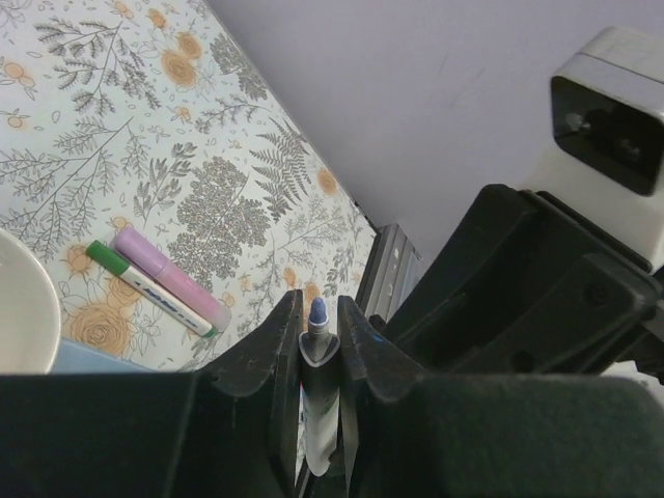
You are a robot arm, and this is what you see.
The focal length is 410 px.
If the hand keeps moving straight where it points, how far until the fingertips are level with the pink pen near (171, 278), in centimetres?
The gripper's remaining advance to be level with the pink pen near (171, 278) is 11.1 cm.
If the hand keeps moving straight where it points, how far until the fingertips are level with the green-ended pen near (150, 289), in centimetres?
The gripper's remaining advance to be level with the green-ended pen near (150, 289) is 10.0 cm.
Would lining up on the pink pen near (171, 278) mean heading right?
Nope
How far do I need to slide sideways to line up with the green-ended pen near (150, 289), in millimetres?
With respect to the gripper tips, the lateral displacement of the green-ended pen near (150, 289) is 136 mm left.
